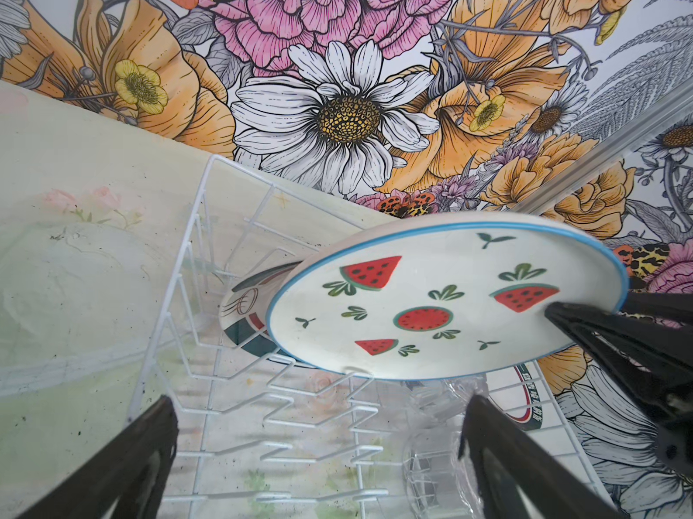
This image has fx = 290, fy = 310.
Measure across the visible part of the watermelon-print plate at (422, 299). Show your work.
Real size ≈ 19.0 cm
Opposite edges: (267, 316), (625, 274)
Apparent size = sqrt((625 - 267)^2 + (316 - 274)^2) = 360 px
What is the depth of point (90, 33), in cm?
32.2
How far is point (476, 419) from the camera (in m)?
0.091
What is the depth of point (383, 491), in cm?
29.6
